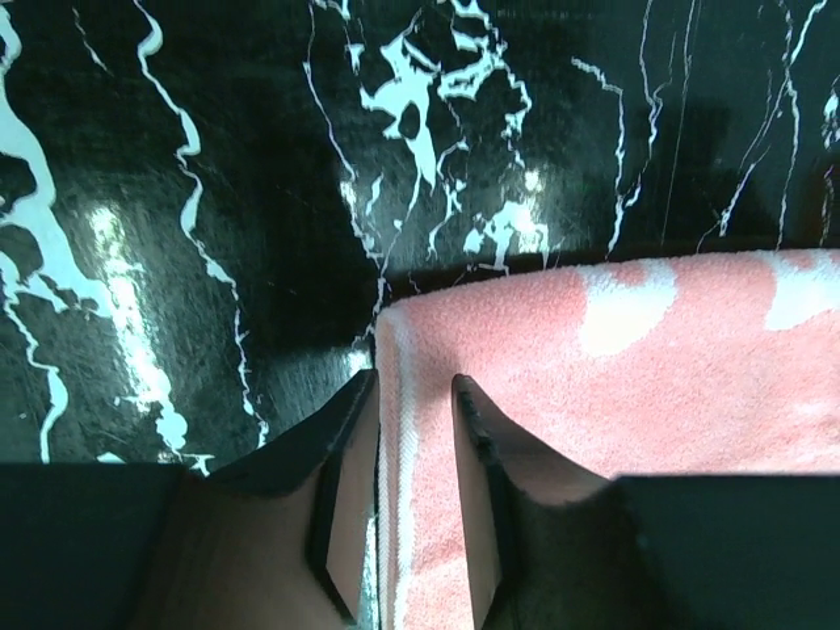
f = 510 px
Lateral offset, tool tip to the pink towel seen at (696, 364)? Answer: 107 millimeters right
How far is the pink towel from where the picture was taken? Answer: About 196 millimeters
